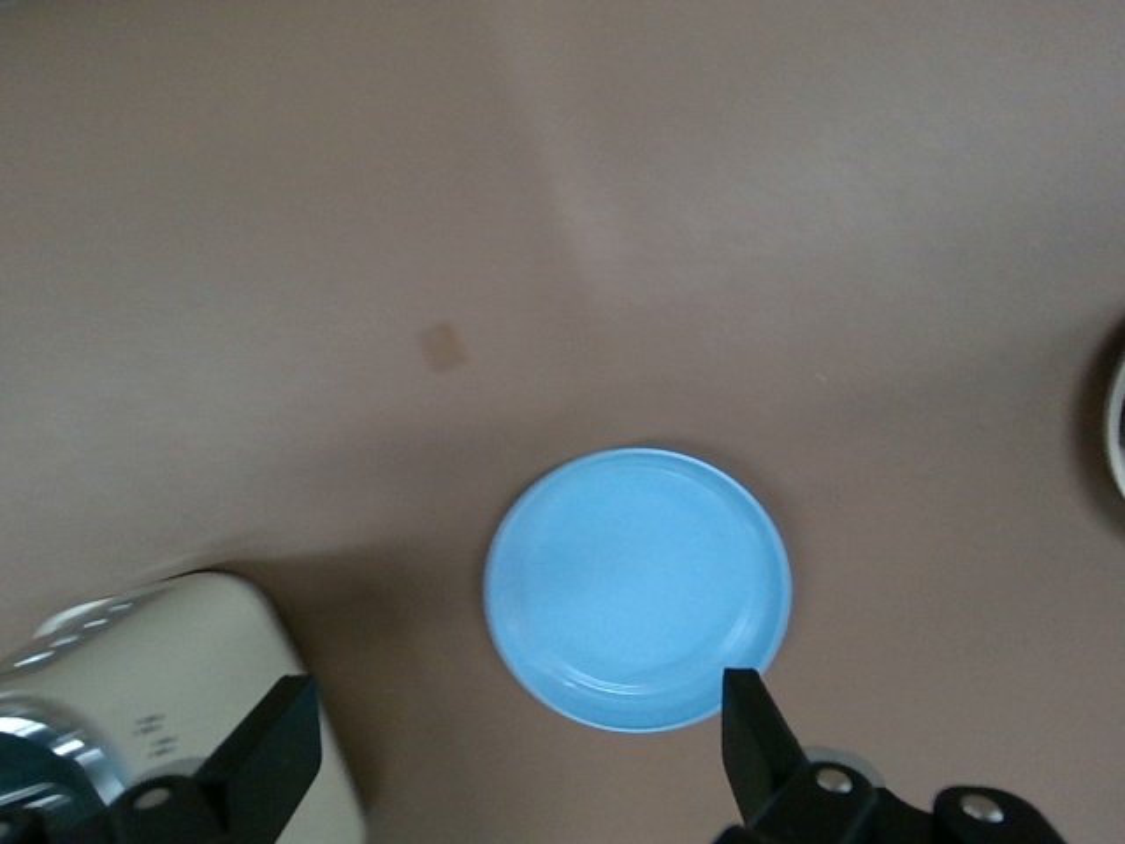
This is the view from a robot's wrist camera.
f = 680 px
To fit around the plate at (638, 570), the fingers should spread 8 inches.
